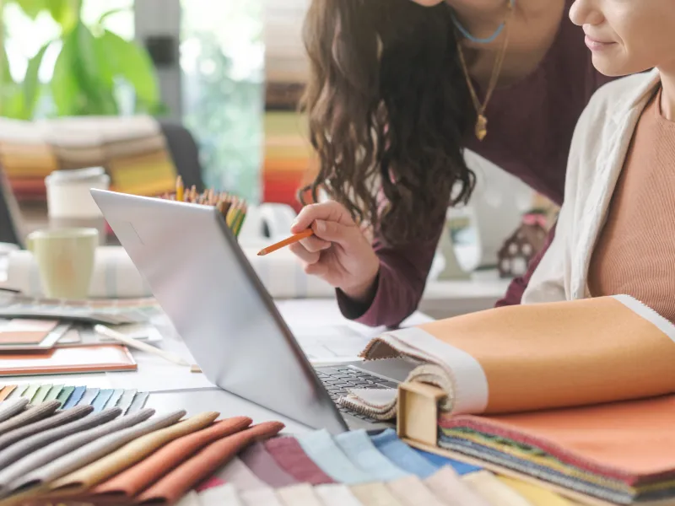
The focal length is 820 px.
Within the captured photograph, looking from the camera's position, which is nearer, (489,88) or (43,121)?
(489,88)

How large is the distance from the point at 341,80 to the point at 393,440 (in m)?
0.79

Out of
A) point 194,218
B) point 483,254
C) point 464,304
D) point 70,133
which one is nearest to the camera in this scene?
point 194,218

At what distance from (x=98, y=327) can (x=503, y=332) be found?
57 cm

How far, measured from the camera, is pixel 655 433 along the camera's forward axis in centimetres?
56

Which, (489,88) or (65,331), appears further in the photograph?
(489,88)

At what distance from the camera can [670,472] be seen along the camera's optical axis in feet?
1.57

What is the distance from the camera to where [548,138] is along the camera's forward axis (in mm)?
1358

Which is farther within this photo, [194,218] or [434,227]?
[434,227]

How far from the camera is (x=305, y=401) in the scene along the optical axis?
65 cm

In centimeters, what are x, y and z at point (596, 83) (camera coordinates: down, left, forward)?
(-27, -41, 129)

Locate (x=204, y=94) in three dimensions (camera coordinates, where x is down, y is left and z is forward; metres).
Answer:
(-0.64, 0.54, 3.30)

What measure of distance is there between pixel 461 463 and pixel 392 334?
13 cm

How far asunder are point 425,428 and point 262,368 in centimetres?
15

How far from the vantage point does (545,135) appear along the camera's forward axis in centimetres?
136

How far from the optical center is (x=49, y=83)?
289 cm

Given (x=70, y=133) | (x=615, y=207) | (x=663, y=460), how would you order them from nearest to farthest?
1. (x=663, y=460)
2. (x=615, y=207)
3. (x=70, y=133)

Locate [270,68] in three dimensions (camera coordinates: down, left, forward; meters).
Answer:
(-0.67, 0.24, 2.95)

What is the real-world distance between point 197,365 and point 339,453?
344 millimetres

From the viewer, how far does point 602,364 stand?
628 mm

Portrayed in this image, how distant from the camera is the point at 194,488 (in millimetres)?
518

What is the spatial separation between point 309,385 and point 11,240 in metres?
1.75

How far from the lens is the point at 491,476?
530 mm
